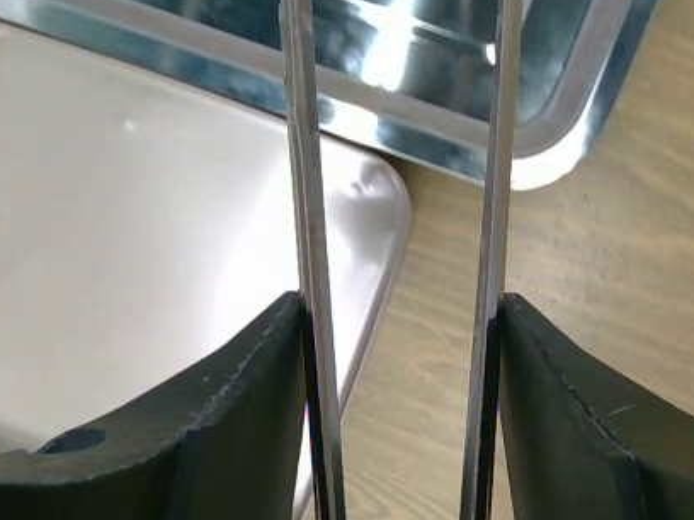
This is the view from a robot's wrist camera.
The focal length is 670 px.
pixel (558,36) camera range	0.243 m
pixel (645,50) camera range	0.240 m
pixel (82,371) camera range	0.282 m
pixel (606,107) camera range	0.238 m
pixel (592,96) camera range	0.239 m
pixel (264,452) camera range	0.100 m
